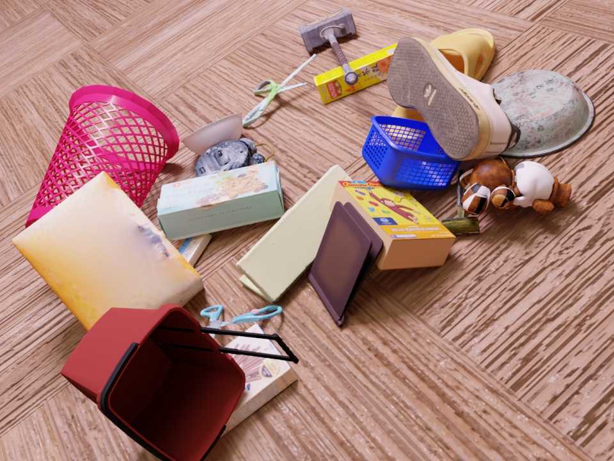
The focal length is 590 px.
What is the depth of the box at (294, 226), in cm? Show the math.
Edge pixels: (351, 179), (245, 286)
Physical size parallel to the image plane ~ 19.2 cm
Apparent size = sqrt((351 - 245)**2 + (286 - 179)**2) = 151 px
Depth = focal length * physical size / apparent size = 590 * 19.2 / 151 = 75.0 cm
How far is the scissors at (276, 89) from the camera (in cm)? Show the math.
Edge pixels: (242, 126), (316, 54)
Physical size parallel to the image plane ~ 17.5 cm
Apparent size = sqrt((316 - 242)**2 + (126 - 54)**2) = 103 px
Depth = focal length * physical size / apparent size = 590 * 17.5 / 103 = 100.2 cm
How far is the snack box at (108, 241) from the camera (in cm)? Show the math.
Edge pixels: (82, 186), (184, 305)
Physical size parallel to the image plane ~ 19.8 cm
Apparent size = sqrt((184 - 82)**2 + (305 - 186)**2) = 157 px
Depth = focal length * physical size / apparent size = 590 * 19.8 / 157 = 74.4 cm
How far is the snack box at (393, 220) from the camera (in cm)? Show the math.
Edge pixels: (341, 180), (433, 266)
Physical size parallel to the image plane ~ 14.8 cm
Apparent size = sqrt((433 - 341)**2 + (266 - 180)**2) = 126 px
Depth = focal length * physical size / apparent size = 590 * 14.8 / 126 = 69.3 cm
